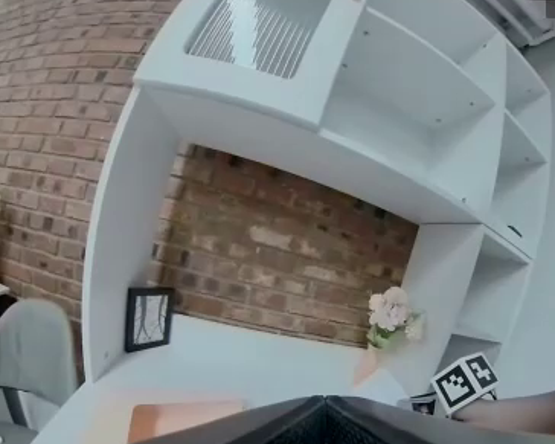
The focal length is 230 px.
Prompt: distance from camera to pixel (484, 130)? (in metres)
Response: 0.450 m

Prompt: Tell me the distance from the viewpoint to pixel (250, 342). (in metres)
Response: 0.562 m

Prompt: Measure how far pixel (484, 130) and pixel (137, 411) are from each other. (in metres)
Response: 0.901 m

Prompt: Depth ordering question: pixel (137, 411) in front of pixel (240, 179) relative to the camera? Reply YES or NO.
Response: YES

